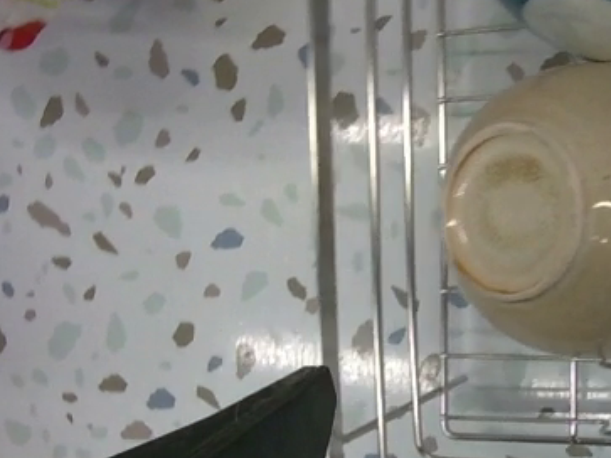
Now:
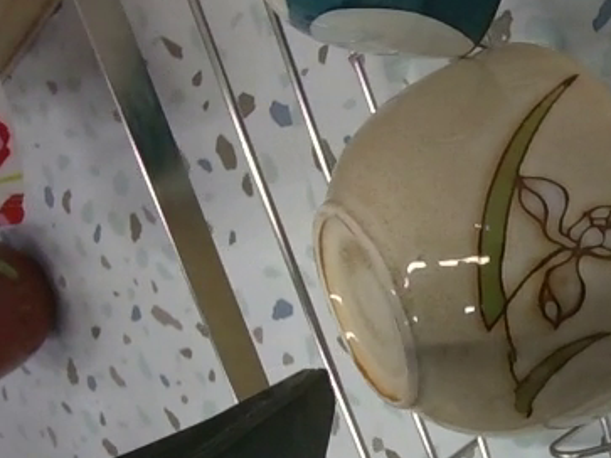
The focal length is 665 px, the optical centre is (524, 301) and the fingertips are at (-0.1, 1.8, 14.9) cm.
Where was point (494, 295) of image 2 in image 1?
out of view
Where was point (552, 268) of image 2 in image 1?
out of view
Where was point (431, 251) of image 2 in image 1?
out of view
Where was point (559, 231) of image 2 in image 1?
out of view
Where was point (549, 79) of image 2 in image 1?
out of view
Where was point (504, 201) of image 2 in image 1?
out of view
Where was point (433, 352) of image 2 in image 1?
[591, 248]
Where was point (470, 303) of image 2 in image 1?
out of view
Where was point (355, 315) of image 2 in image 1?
[472, 222]
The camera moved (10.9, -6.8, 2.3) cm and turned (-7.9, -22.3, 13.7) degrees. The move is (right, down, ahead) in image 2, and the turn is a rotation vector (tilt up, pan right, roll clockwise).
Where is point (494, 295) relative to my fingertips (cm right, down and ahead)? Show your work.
In image 1: out of view, so can't triangulate
Estimated depth: about 14.9 cm
Right of the camera = (x - centre x) * depth / focal length = (494 - 524) * 14.9 / 665 = -0.7 cm
Down from the camera = (y - centre y) * depth / focal length = (295 - 301) * 14.9 / 665 = -0.1 cm
Offset = (right, down, depth) - fingertips = (-0.7, -0.1, 14.9) - (-0.1, 1.8, 14.9) = (-0.6, -1.9, 0.0) cm
If I closed now, would that point be between the fingertips? maybe
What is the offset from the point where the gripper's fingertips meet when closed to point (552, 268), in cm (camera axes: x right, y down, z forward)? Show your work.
In image 1: out of view, so can't triangulate
Estimated depth: about 14.8 cm
Right of the camera = (x - centre x) * depth / focal length = (552 - 524) * 14.8 / 665 = 0.6 cm
Down from the camera = (y - centre y) * depth / focal length = (268 - 301) * 14.8 / 665 = -0.7 cm
Offset = (right, down, depth) - fingertips = (0.6, -0.7, 14.8) - (-0.1, 1.8, 14.9) = (0.7, -2.5, -0.1) cm
If I closed now, would that point be between the fingertips? no
